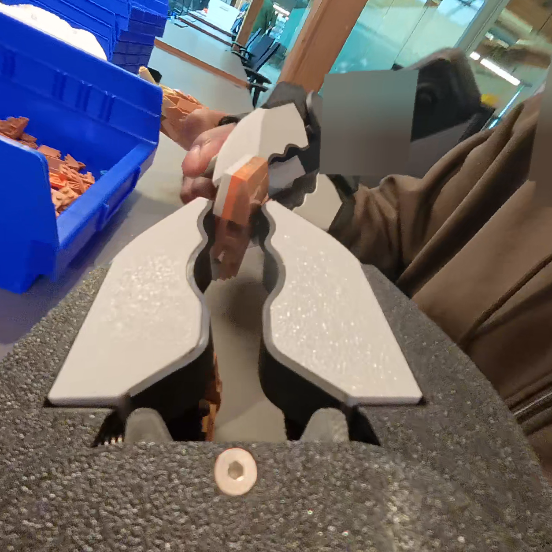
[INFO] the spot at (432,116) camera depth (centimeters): 21.6
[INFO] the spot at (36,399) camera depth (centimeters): 6.2
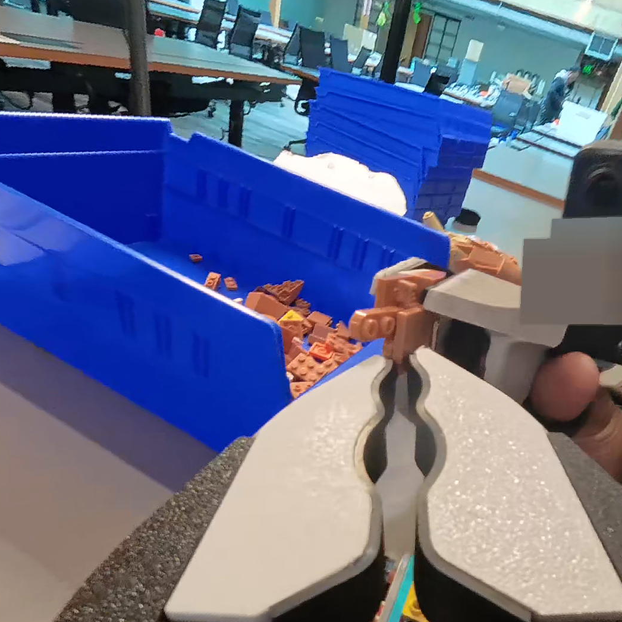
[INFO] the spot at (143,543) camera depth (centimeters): 7.5
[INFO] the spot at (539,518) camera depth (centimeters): 6.7
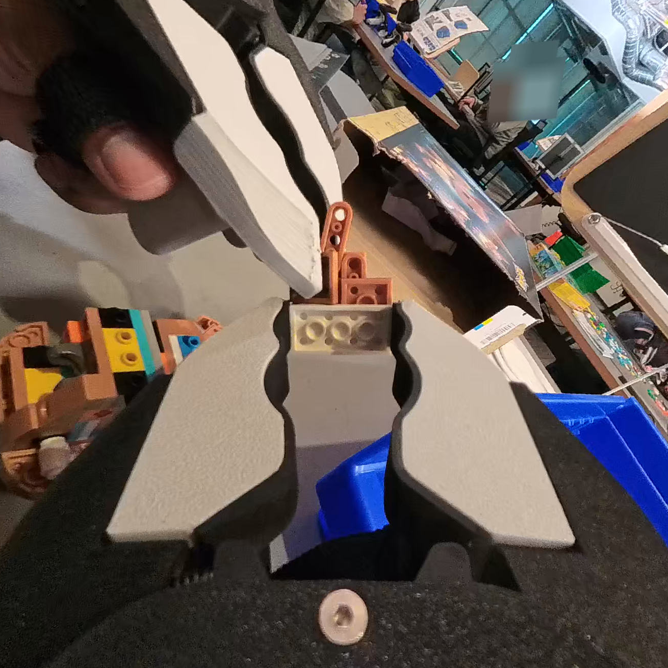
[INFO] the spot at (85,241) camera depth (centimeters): 21.3
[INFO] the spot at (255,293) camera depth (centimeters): 27.3
